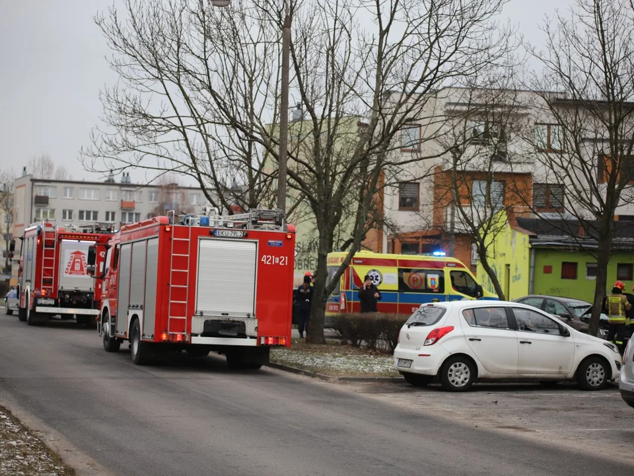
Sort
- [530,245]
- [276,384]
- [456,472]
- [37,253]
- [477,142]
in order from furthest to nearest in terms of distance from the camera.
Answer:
[530,245] → [37,253] → [477,142] → [276,384] → [456,472]

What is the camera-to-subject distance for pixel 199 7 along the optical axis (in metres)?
22.0

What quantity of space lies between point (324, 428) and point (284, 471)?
2608 mm

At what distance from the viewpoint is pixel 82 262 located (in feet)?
96.9

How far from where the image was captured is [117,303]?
19962 mm

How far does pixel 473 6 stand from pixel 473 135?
9.77 feet

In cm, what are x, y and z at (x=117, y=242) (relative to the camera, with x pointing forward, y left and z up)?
(2032, 458, -11)

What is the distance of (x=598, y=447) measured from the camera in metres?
9.90

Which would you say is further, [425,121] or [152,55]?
[425,121]

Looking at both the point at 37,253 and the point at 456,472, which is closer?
the point at 456,472

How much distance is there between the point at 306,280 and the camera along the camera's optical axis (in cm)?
2682

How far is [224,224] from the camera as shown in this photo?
17.5 meters

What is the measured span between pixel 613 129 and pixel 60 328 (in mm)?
19491

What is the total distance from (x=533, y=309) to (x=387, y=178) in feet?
33.6

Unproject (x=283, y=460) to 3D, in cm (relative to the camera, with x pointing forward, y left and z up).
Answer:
(852, 32, -215)

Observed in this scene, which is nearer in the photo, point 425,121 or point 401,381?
point 401,381

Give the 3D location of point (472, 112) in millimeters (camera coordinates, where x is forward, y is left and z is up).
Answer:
(21097, -3736, 3022)

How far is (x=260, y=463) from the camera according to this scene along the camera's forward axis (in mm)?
8320

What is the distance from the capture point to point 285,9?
20.6m

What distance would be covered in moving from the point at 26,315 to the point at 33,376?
1817 centimetres

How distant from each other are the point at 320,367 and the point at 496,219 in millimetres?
18531

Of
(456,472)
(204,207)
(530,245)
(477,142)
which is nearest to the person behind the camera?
(456,472)

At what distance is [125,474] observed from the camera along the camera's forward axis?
7779 mm
